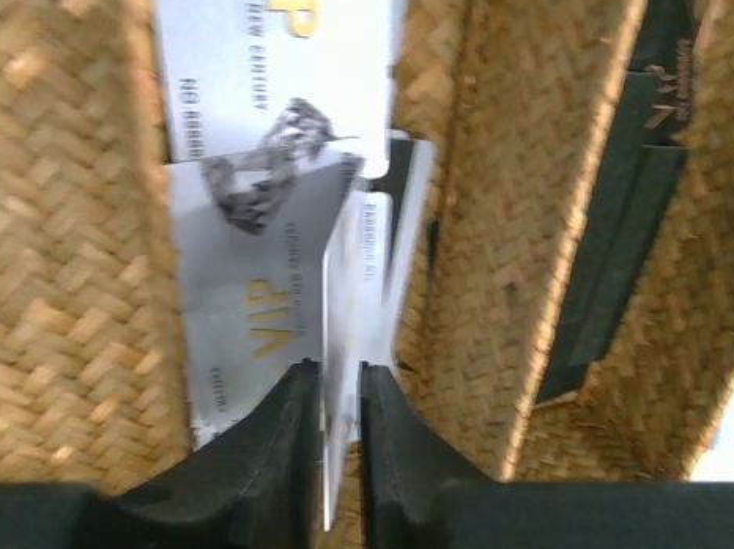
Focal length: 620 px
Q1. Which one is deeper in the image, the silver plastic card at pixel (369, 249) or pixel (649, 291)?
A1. pixel (649, 291)

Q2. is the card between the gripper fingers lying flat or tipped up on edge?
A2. tipped up on edge

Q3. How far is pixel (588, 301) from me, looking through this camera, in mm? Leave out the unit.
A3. 221

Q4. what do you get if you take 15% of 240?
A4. 36

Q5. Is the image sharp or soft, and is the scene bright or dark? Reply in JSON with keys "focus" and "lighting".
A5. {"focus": "soft", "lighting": "bright"}

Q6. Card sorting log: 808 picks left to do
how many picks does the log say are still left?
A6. There are 808 picks left to do.

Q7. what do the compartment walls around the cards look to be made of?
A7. They look like woven strips of natural plant fibre, such as bamboo or rattan.

